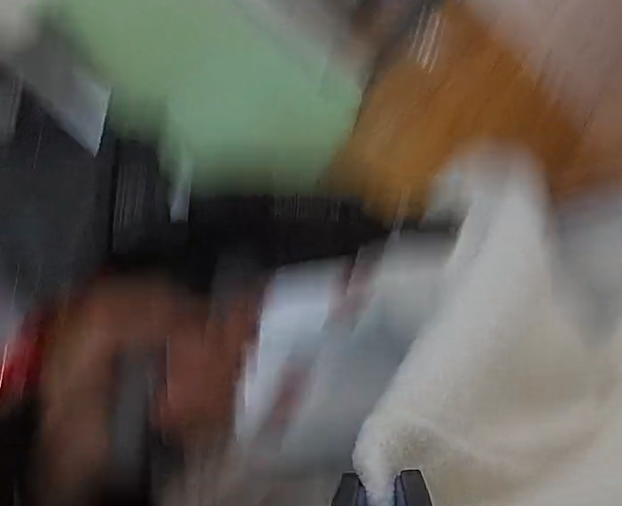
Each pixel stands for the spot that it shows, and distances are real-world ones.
Q1. From the spot at (369, 253), how far is the spot at (6, 134)? Tell me briefly.
A1. About 818 mm, straight-line.

Q2. Between the spot at (600, 239) and the spot at (310, 70), which is at greater depth? Tell me briefly.
A2. The spot at (310, 70) is the more distant one.

Q3. Which lies at the greater depth: the spot at (301, 37) or the spot at (173, 435)? Tell me briefly.
A3. The spot at (301, 37) is deeper.

Q4. Which one is less deep in the scene, the spot at (369, 253) or the spot at (6, 134)? Tell me briefly.
A4. It's the spot at (369, 253).

Q5. How far does the camera sit from the spot at (234, 340)? Tell me briefly.
A5. Depth: 307 mm.

